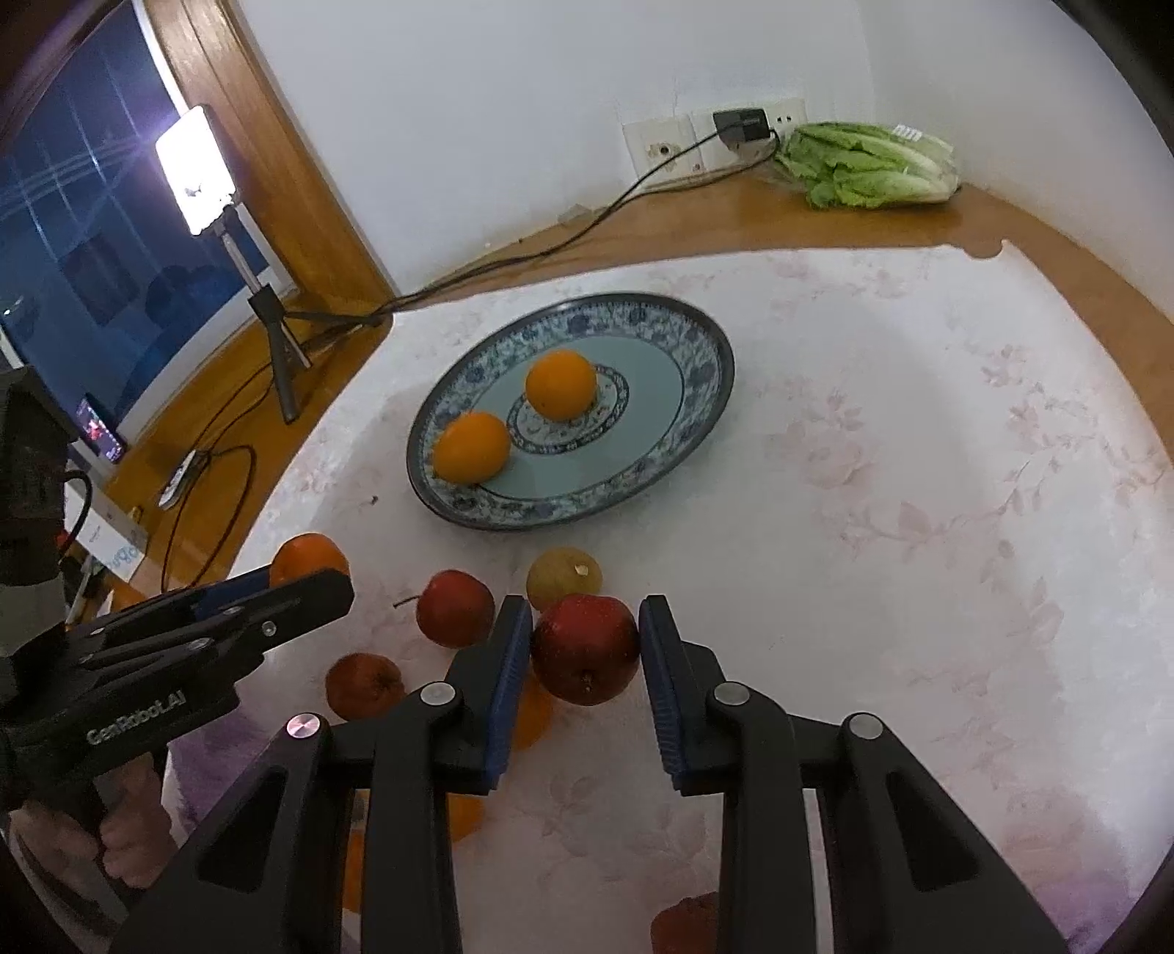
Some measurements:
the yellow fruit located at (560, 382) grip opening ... 3.5cm
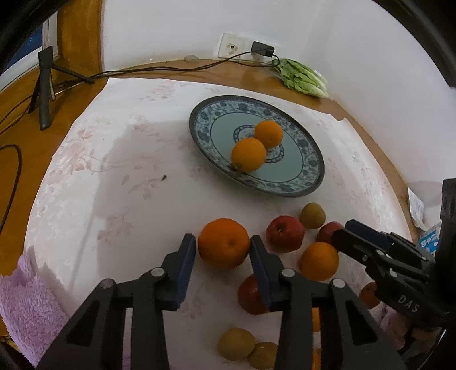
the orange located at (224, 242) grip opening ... 3.4cm
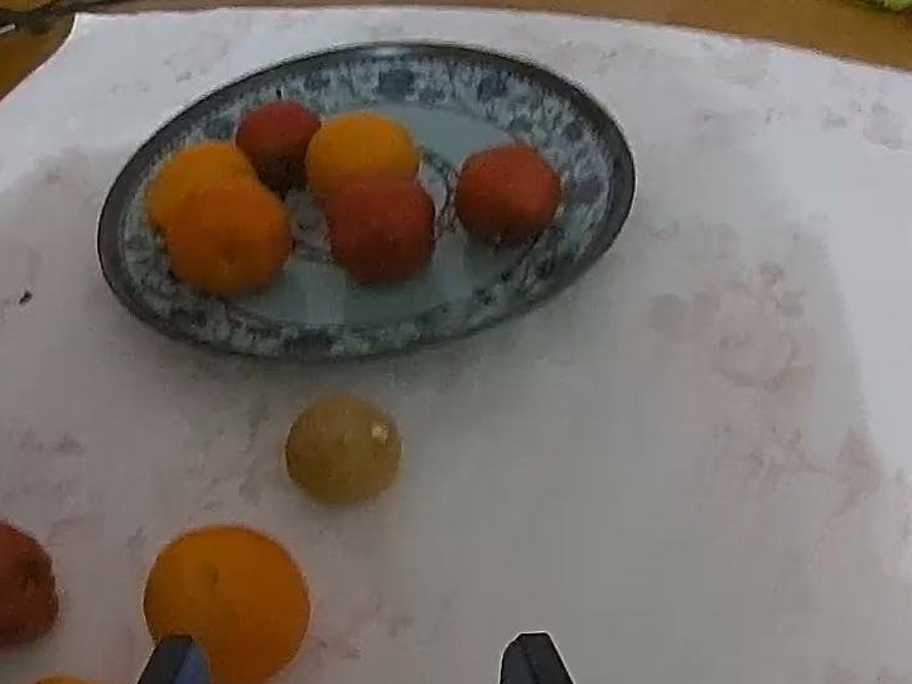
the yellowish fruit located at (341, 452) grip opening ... 2.7cm
